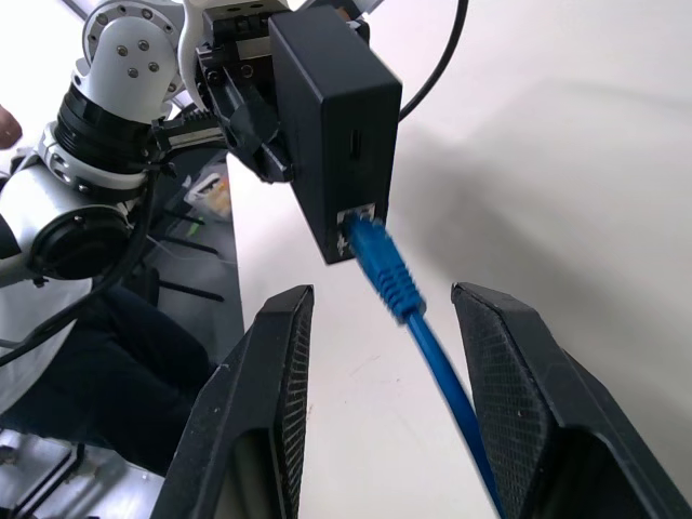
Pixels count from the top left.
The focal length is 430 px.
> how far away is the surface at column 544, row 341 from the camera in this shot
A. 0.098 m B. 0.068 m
B
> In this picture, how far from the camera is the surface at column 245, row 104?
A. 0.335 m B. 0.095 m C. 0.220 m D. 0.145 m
D
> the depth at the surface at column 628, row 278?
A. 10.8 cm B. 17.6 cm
B
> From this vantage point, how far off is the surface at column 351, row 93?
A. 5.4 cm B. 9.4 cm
B
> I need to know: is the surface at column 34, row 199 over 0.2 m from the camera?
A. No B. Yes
B
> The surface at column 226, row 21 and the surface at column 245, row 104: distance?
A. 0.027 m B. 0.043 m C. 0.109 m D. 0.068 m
B
